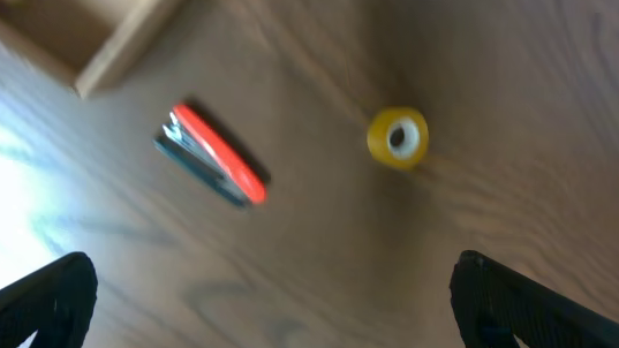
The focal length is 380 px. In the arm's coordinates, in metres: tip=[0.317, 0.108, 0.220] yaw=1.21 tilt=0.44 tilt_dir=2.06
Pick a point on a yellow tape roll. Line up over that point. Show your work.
Yellow tape roll: at (398, 130)
Going straight down, the gripper lands at: (189, 161)
Error right in the picture ≈ 0.199 m
Error up in the picture ≈ 0.020 m
Picture right, in the arm's axes = (cos(yaw), sin(yaw)) = (cos(1.21), sin(1.21)) = (0.353, 0.936)
Picture up, in the arm's axes = (-sin(yaw), cos(yaw)) = (-0.936, 0.353)
Move = error right · picture right + error up · picture up = 0.199 · (0.353, 0.936) + 0.020 · (-0.936, 0.353) = (0.052, 0.193) m
Goal = tip + move = (0.317, 0.108) + (0.052, 0.193) = (0.369, 0.301) m
Length of the move = √(0.052² + 0.193²) = 0.200 m
Lined up before the move (within 0.02 m)? 0.200 ≥ 0.02, so no
